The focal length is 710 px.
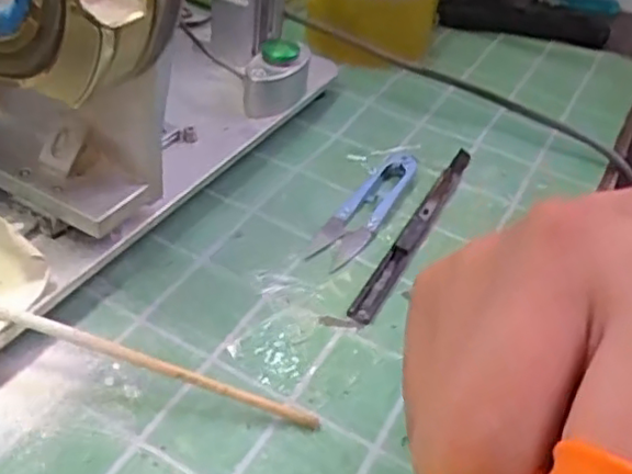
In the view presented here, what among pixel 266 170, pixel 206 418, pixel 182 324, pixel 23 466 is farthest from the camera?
pixel 266 170

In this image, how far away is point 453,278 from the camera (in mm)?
176

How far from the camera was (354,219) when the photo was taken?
381 mm

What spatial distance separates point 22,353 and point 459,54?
1.313 feet

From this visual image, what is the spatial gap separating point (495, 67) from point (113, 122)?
34.1 cm

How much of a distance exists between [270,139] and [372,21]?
0.569ft

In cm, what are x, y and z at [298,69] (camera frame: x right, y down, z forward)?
(-1.0, -9.7, 41.2)

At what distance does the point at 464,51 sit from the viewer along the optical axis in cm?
55.7

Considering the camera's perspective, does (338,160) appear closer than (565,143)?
Yes

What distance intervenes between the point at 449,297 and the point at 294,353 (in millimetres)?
143

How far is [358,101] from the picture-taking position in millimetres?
474

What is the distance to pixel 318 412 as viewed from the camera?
28.6 centimetres

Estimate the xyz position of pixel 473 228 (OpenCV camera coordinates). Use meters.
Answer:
(0.087, -0.005, 0.396)

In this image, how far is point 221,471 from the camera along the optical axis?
259 millimetres

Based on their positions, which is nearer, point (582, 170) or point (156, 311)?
point (156, 311)

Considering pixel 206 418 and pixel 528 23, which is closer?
pixel 206 418

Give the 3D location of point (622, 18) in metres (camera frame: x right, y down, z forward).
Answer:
(0.272, -0.195, 0.645)

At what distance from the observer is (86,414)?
269 mm

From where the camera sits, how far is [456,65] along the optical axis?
0.538 metres

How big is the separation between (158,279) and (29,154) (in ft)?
0.271

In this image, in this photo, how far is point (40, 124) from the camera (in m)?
0.327

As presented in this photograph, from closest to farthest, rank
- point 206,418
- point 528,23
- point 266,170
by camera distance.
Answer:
point 206,418
point 266,170
point 528,23

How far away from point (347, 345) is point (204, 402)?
0.228ft
